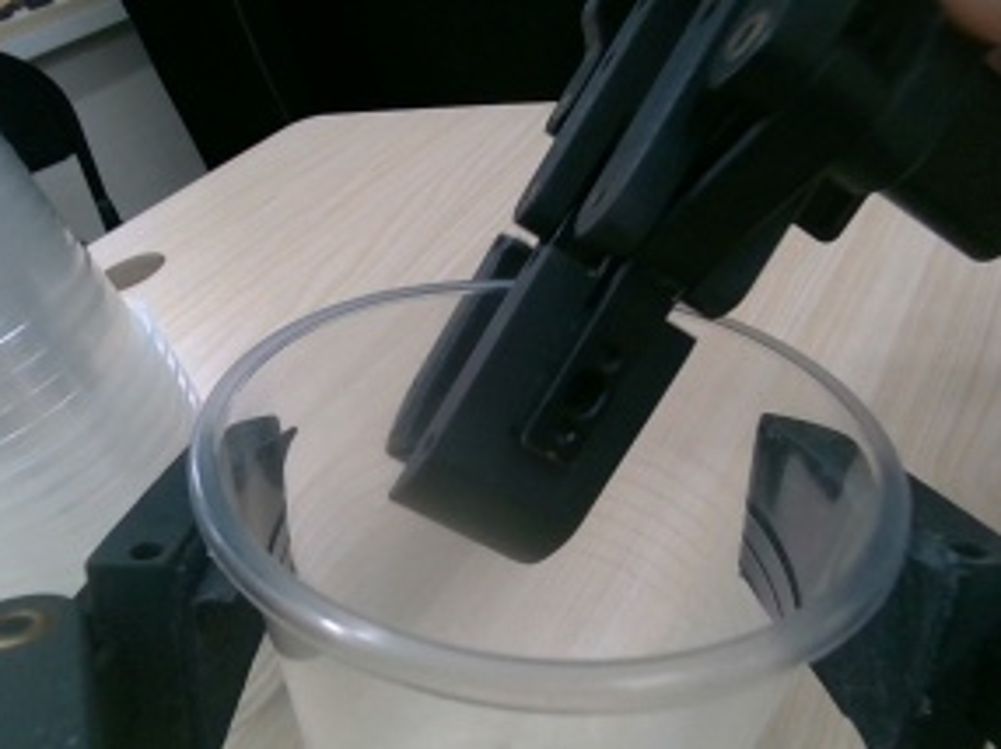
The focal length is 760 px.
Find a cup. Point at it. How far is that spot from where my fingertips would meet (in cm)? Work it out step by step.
Where the fingertips would meet: pixel (506, 470), depth ≈ 11.4 cm
Cup: pixel (537, 701), depth ≈ 5.8 cm
Ahead = object depth - fingertip depth = 5.8 - 11.4 = -5.6 cm
Right of the fingertips ≈ -0.2 cm
Down from the fingertips ≈ 1.4 cm
Straight-line distance = √(ahead² + right² + down²) = √((-5.6)² + (-0.2)² + 1.4²) = 5.8 cm
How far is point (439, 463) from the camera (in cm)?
10.0
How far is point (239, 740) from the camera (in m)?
0.190
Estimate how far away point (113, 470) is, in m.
0.153
